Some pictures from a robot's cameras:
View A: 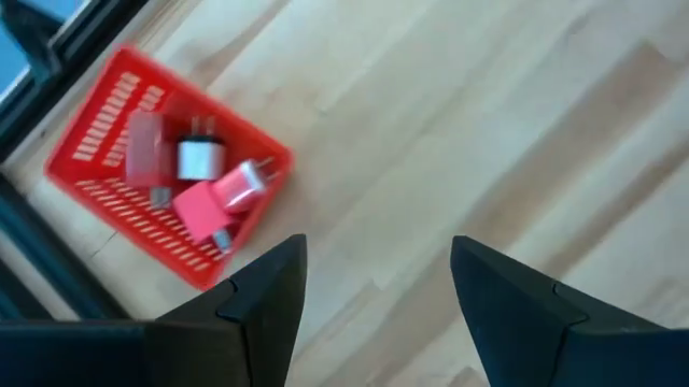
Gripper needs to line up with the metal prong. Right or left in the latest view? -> Left.
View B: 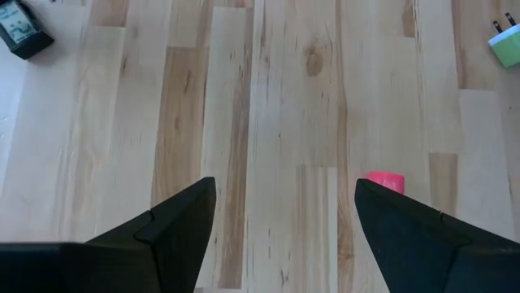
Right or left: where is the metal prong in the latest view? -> Right.
